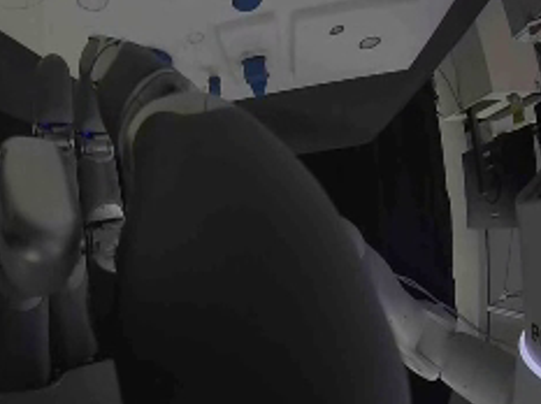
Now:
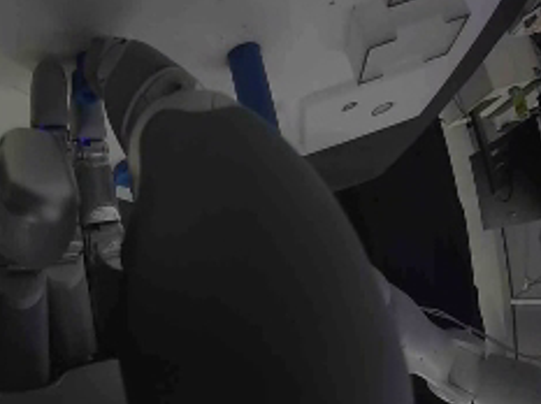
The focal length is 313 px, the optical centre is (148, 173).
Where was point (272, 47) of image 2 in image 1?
out of view
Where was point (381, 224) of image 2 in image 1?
[368, 198]
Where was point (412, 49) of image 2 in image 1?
out of view
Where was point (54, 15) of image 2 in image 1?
out of view
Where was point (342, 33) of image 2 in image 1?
out of view
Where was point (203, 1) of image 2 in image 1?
out of view
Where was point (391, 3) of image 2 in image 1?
out of view
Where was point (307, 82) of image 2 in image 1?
out of view
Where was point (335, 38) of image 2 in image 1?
out of view
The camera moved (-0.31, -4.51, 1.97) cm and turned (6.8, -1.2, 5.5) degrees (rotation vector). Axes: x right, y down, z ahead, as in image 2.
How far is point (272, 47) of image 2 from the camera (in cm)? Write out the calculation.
In image 1: out of view, so can't triangulate
Depth: about 13.9 cm
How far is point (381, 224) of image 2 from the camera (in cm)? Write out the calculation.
In image 1: (368, 198)
Lens distortion: too large to triangulate
Depth: about 110.6 cm
